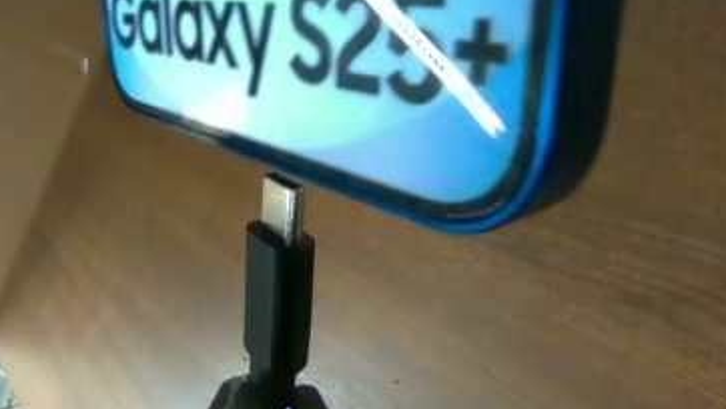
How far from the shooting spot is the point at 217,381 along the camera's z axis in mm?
495

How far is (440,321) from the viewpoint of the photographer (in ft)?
1.27

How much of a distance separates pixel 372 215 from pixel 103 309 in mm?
342

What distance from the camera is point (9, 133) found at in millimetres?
757

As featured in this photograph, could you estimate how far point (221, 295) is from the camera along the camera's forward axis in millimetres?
520

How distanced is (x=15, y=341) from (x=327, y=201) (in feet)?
1.66

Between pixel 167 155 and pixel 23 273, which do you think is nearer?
pixel 167 155

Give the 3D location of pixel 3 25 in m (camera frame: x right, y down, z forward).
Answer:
(-0.423, -0.211, 0.710)

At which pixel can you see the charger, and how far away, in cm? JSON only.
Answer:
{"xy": [279, 279], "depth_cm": 9.1}

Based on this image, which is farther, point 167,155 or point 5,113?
point 5,113

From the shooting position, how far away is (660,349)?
1.027 ft

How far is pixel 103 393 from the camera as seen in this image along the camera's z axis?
23.28 inches

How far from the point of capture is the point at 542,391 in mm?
341

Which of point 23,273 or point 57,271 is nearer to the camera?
point 57,271

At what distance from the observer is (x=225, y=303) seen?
0.51 metres

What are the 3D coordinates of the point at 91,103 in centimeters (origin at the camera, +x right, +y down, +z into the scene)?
(-34.9, -13.0, 79.6)

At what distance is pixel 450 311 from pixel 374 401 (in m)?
0.07

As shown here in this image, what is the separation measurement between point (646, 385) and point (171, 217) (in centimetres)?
42.8
